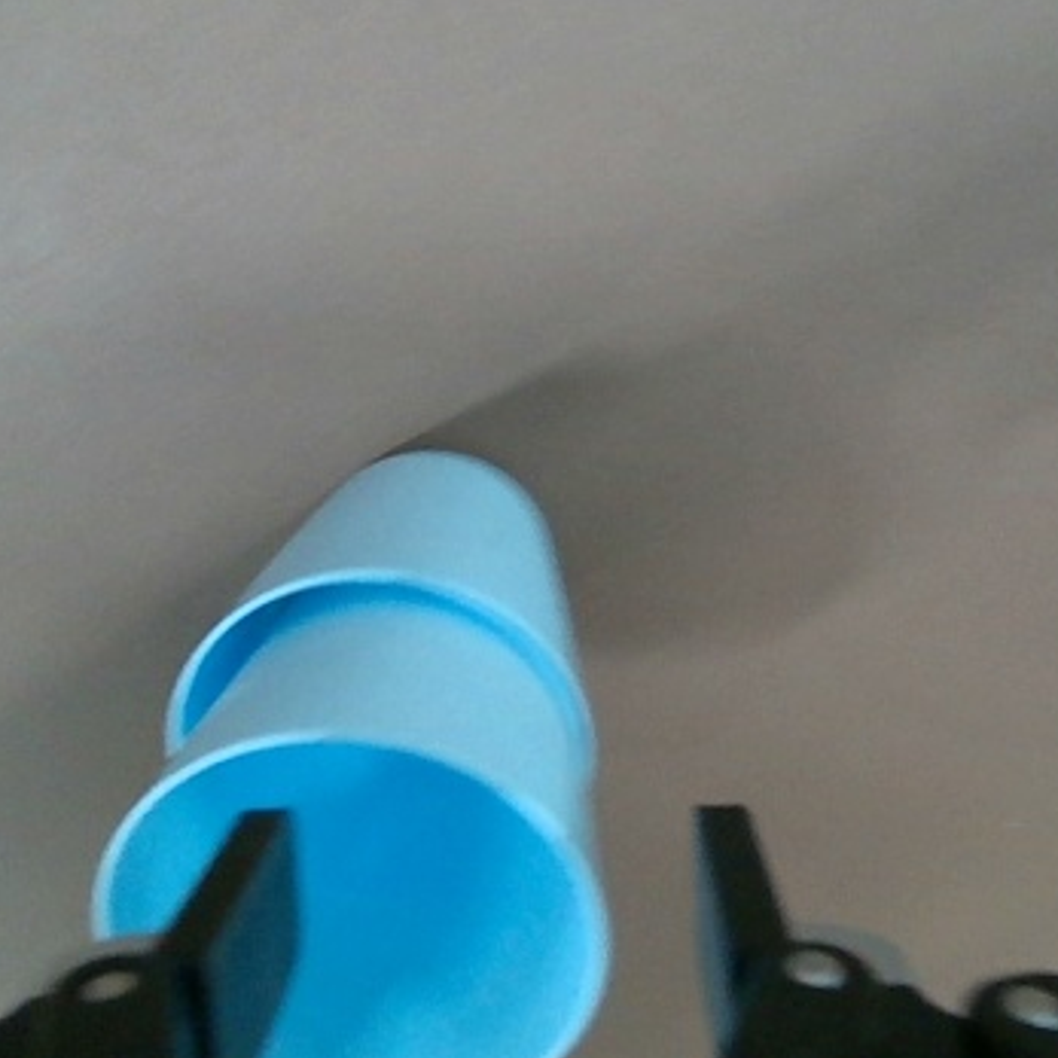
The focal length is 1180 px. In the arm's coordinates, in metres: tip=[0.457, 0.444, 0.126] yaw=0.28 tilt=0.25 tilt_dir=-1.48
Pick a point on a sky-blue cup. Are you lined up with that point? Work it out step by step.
Sky-blue cup: pixel (416, 986)
Going straight down, the gripper lands at: (539, 560)
Gap right in the picture ≈ -0.014 m
Gap up in the picture ≈ -0.029 m
Picture right, in the arm's axes = (cos(yaw), sin(yaw)) = (cos(0.28), sin(0.28)) = (0.961, 0.276)
Picture up, in the arm's axes = (-sin(yaw), cos(yaw)) = (-0.276, 0.961)
Move = gap right × picture right + gap up × picture up = -0.014 × (0.961, 0.276) + (-0.029) × (-0.276, 0.961) = (-0.005, -0.032) m
New position = tip + move = (0.457, 0.444) + (-0.005, -0.032) = (0.452, 0.412) m
Length of the move = √((-0.005)² + (-0.032)²) = 0.032 m
Lined up (within 0.02 m)? 0.032 ≥ 0.02, so no
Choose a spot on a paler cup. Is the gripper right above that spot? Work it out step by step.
Paler cup: pixel (443, 519)
Going straight down, the gripper lands at: (539, 560)
Gap right in the picture ≈ -0.017 m
Gap up in the picture ≈ 0.017 m
Picture right, in the arm's axes = (cos(yaw), sin(yaw)) = (cos(0.28), sin(0.28)) = (0.961, 0.276)
Picture up, in the arm's axes = (-sin(yaw), cos(yaw)) = (-0.276, 0.961)
Move = gap right × picture right + gap up × picture up = -0.017 × (0.961, 0.276) + 0.017 × (-0.276, 0.961) = (-0.021, 0.012) m
New position = tip + move = (0.457, 0.444) + (-0.021, 0.012) = (0.436, 0.456) m
Length of the move = √((-0.021)² + 0.012²) = 0.024 m
Lined up (within 0.02 m)? 0.024 ≥ 0.02, so no
